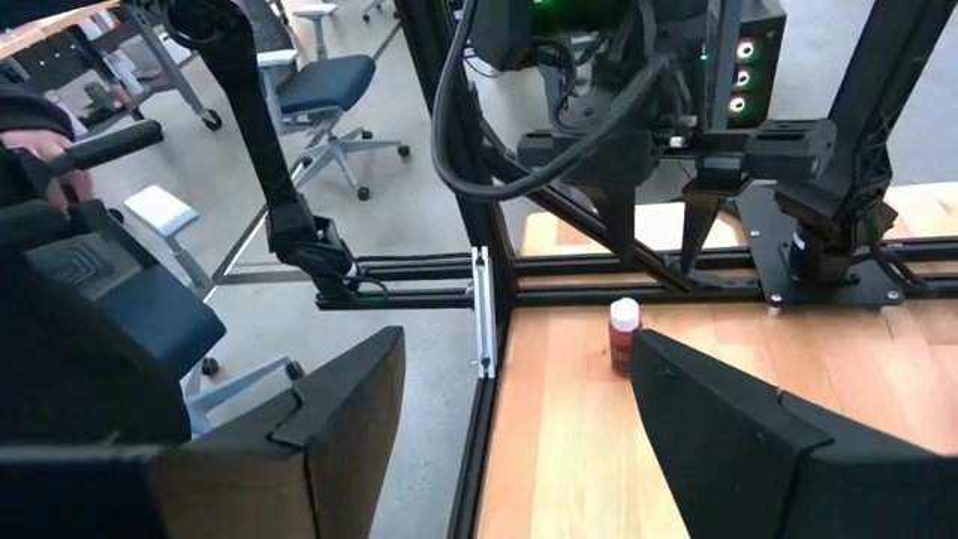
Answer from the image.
The small red bottle lies at roughly 46.7 cm from the camera.
The lateral move that lines the hand up with the small red bottle is 13.0 cm to the right.
